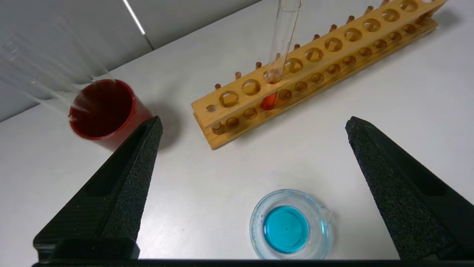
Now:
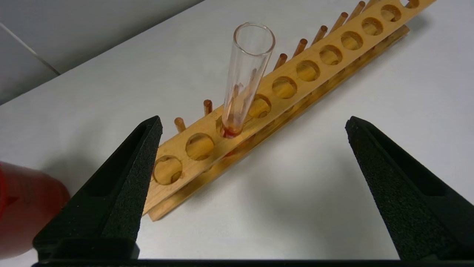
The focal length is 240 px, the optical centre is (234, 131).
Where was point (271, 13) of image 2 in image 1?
[314, 10]
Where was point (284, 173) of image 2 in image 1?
[311, 128]
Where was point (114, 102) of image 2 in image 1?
[190, 70]
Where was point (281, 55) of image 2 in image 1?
[315, 35]
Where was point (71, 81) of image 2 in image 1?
[162, 53]
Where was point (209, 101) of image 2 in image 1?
[259, 63]
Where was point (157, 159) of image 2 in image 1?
[223, 92]
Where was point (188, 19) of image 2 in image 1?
[247, 14]
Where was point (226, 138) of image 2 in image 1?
[269, 84]
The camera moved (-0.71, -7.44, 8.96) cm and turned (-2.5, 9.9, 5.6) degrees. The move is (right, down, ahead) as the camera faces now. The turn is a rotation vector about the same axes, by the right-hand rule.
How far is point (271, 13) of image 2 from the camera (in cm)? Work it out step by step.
Same point in image 1: (314, 10)
Lens distortion: small
Without the rotation = (314, 10) rotated by (2.5, -9.9, -5.6) degrees = (259, -4)
Shift in y = -4 - 13 = -17 px
Pixels from centre = -4 - 131 = -135 px
Depth = (focal length × move down - pixels from centre × move ahead) / shift = (240 × (-7.44) - (-135) × 8.96) / (-17) = (-1785.6 - (-1209.6)) / (-17) = -576 / (-17) = 33.9 cm
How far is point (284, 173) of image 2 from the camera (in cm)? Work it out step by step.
Same point in image 1: (311, 128)
Lens distortion: small
Without the rotation = (311, 128) rotated by (2.5, -9.9, -5.6) degrees = (266, 113)
Shift in y = 113 - 173 = -60 px
Pixels from centre = 113 - 131 = -18 px
Depth = (focal length × move down - pixels from centre × move ahead) / shift = (240 × (-7.44) - (-18) × 8.96) / (-60) = (-1785.6 - (-161.28)) / (-60) = -1624.32 / (-60) = 27.1 cm
